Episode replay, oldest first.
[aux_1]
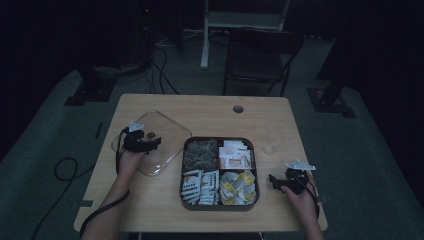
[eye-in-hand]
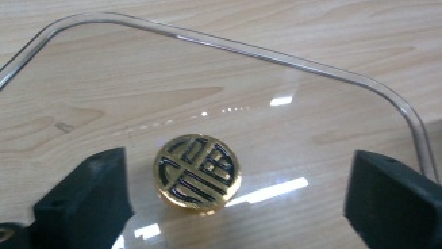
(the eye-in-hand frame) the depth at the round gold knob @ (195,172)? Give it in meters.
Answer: Somewhere near 0.110 metres.
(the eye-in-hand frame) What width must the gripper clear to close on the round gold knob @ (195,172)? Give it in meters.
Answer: About 0.032 metres, judging by the image.
